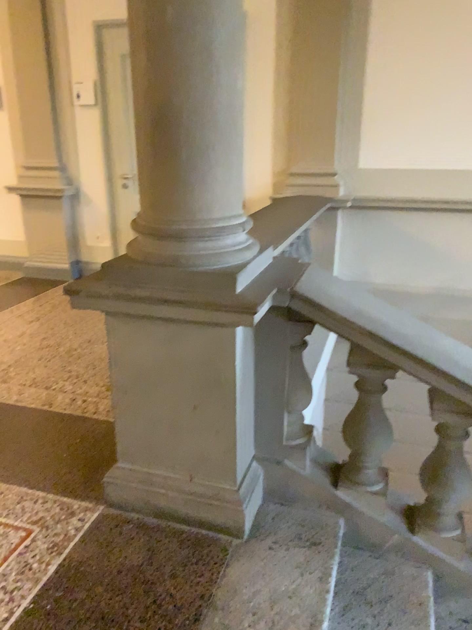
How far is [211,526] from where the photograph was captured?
190cm

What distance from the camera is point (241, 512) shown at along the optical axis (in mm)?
1866

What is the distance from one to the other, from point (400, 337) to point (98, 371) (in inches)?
79.2

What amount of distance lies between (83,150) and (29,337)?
6.55ft

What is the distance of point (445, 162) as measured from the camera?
3969 mm

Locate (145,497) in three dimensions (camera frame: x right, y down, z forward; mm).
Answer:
(-334, 701, 1934)

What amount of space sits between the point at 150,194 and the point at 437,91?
9.93ft

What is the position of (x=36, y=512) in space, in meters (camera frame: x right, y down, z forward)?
(-0.76, 0.78, 1.99)

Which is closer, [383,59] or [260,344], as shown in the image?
[260,344]

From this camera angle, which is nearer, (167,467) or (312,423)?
(167,467)

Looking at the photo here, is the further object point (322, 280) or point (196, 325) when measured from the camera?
point (322, 280)

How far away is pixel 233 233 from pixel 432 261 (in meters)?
2.93

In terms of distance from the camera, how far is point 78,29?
447 cm

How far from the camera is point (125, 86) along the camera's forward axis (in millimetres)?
4484

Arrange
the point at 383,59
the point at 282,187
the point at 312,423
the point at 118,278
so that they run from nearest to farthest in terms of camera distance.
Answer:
the point at 118,278, the point at 312,423, the point at 383,59, the point at 282,187

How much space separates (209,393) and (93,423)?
1.05 m

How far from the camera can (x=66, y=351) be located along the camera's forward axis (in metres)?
3.41

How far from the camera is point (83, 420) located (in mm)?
2615

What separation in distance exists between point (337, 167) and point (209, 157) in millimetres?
2741

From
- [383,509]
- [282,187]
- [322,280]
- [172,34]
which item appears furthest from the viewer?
[282,187]

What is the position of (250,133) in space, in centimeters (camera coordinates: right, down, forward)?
(13, -142, 423)

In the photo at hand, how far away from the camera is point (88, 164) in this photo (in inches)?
189

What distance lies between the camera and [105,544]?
1835mm
